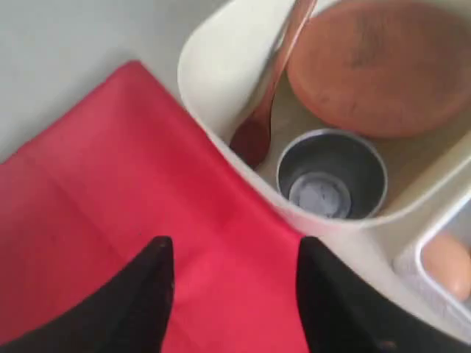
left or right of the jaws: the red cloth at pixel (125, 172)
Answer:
Left.
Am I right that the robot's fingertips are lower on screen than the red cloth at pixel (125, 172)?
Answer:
Yes.
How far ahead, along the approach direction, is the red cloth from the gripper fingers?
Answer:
23.3 centimeters.
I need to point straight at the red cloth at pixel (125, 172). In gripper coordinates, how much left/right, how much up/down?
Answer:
10.4 centimeters left, then 6.3 centimeters down.
